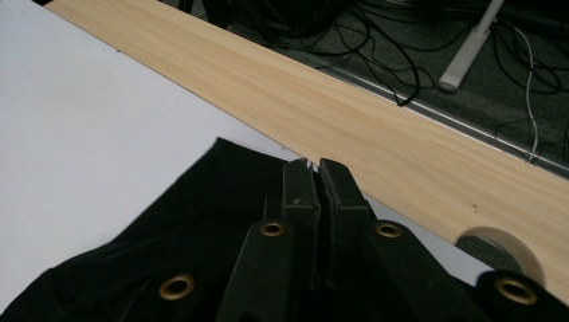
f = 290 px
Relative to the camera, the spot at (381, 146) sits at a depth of 8.9 inches.
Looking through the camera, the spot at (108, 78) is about 10.3 inches away.
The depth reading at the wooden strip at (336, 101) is 10.0 inches.
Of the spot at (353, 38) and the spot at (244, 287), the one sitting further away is the spot at (353, 38).
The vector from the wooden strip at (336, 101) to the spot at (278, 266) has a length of 8.5 inches.
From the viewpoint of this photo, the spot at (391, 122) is 9.4 inches away.
